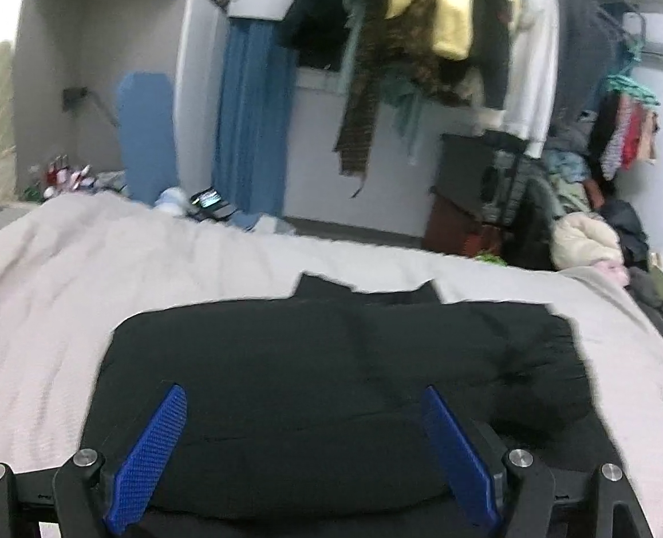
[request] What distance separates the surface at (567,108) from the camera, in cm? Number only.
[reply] 114.4
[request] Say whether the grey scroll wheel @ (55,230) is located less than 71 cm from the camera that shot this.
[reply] Grey scroll wheel not visible.
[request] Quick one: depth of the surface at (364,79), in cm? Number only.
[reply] 118.9
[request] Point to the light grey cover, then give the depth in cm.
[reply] (24,317), 35.9 cm
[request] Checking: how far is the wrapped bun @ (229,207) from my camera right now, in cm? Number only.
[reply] No wrapped bun in this image.
